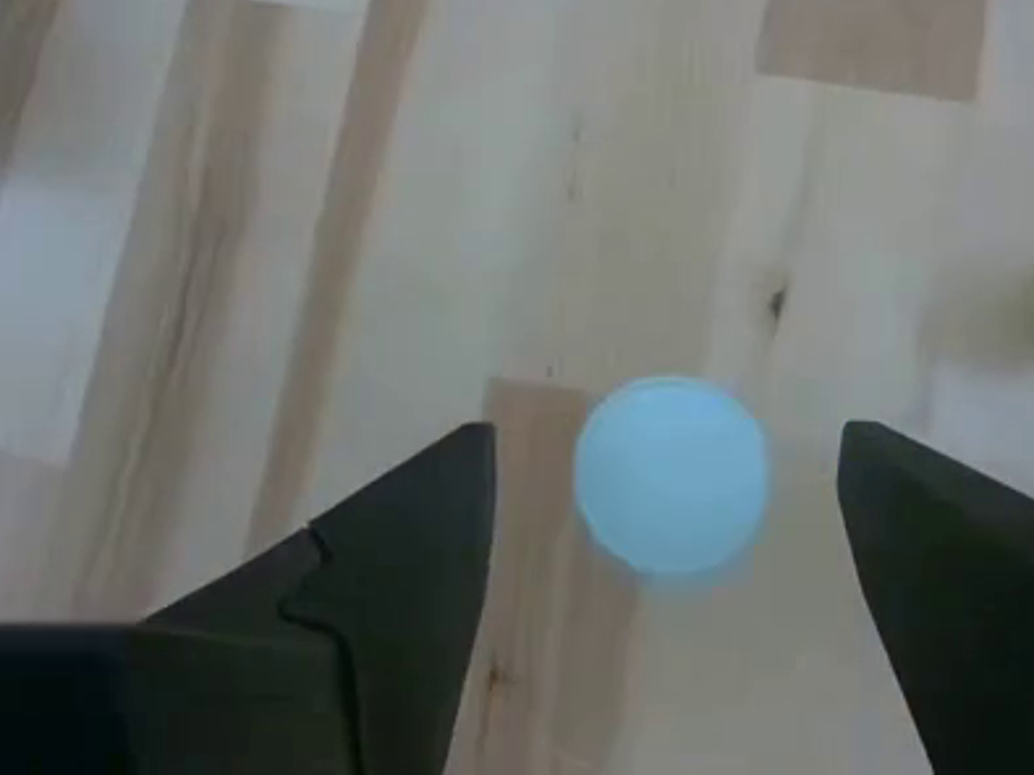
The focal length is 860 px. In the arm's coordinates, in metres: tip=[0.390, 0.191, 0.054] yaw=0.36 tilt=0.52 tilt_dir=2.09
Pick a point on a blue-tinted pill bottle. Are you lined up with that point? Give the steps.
Blue-tinted pill bottle: pixel (671, 475)
Going straight down, the gripper lands at: (674, 453)
Gap right in the picture ≈ -0.001 m
Gap up in the picture ≈ -0.003 m
Picture right, in the arm's axes = (cos(yaw), sin(yaw)) = (cos(0.36), sin(0.36)) = (0.936, 0.352)
Picture up, in the arm's axes = (-sin(yaw), cos(yaw)) = (-0.352, 0.936)
Move = gap right × picture right + gap up × picture up = -0.001 × (0.936, 0.352) + (-0.003) × (-0.352, 0.936) = (0.000, -0.003) m
Target = tip + move = (0.390, 0.191) + (0.000, -0.003) = (0.390, 0.188) m
Distance to move = √(0.000² + (-0.003)²) = 0.003 m
Lined up (within 0.02 m)? 0.003 < 0.02, so yes
